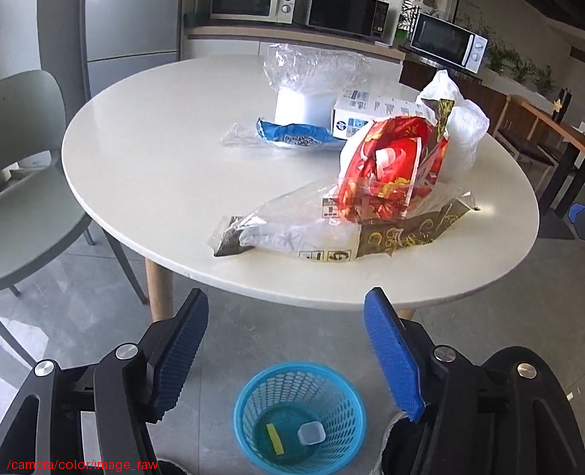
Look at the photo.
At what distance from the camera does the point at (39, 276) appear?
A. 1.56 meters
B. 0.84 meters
B
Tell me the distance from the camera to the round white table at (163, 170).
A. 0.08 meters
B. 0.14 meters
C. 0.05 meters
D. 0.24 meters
D
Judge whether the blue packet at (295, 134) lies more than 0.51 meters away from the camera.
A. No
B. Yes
A
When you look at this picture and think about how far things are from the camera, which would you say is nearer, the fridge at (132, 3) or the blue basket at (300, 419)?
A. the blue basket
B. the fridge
A
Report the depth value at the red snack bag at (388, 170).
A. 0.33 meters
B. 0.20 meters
B
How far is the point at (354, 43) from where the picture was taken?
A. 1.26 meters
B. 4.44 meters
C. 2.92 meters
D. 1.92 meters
A
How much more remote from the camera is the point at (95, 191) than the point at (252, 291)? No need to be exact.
0.03 meters
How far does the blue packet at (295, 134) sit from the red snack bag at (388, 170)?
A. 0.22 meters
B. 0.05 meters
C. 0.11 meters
C
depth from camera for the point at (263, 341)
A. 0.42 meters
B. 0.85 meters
B
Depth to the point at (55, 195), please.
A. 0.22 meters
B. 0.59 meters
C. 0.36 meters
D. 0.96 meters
B
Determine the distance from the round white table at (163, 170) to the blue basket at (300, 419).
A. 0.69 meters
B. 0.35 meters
A
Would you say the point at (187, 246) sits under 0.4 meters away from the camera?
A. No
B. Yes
B
